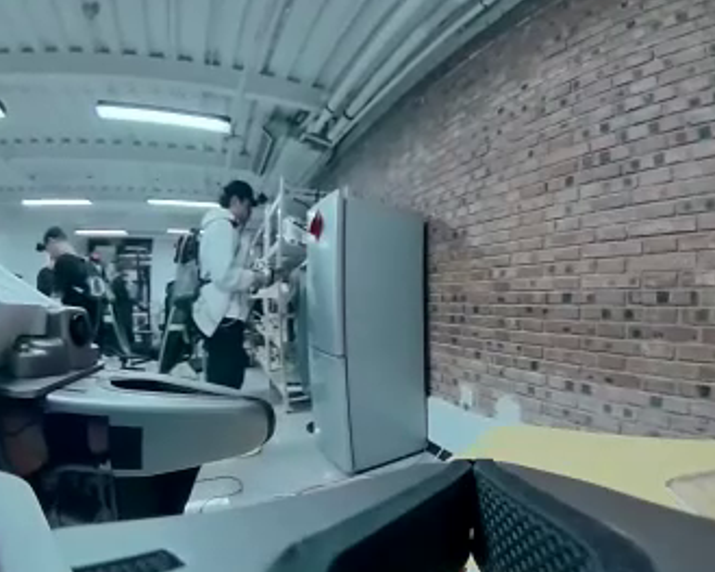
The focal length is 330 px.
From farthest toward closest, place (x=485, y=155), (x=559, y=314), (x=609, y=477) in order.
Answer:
(x=485, y=155) > (x=559, y=314) > (x=609, y=477)

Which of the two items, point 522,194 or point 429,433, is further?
point 429,433

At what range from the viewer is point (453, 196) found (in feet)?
5.830

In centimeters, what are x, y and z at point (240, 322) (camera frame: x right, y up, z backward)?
(-76.4, -23.1, -221.1)

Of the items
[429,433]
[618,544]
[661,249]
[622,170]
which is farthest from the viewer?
[429,433]

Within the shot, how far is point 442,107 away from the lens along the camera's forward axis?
1.908 m

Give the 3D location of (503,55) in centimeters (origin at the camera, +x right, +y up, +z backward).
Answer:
(67.4, 124.2, -141.8)

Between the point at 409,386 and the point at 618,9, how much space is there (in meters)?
2.152

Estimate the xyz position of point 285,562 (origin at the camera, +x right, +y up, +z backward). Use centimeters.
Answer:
(-2.0, -5.9, -6.2)

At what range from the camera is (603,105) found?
91.8cm

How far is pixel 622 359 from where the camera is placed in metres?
0.859

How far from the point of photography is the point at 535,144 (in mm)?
1234

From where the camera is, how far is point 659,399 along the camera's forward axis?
0.722 meters

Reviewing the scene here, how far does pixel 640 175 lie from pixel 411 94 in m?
1.882

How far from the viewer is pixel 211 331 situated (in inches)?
82.02

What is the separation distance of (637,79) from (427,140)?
139.0cm

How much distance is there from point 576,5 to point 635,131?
2.465ft

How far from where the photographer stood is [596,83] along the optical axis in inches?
36.84

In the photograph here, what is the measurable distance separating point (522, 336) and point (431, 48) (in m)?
1.793

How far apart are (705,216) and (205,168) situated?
5224 mm

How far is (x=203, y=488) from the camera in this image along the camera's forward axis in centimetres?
164.0

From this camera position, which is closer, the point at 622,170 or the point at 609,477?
the point at 609,477

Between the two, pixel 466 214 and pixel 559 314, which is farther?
pixel 466 214
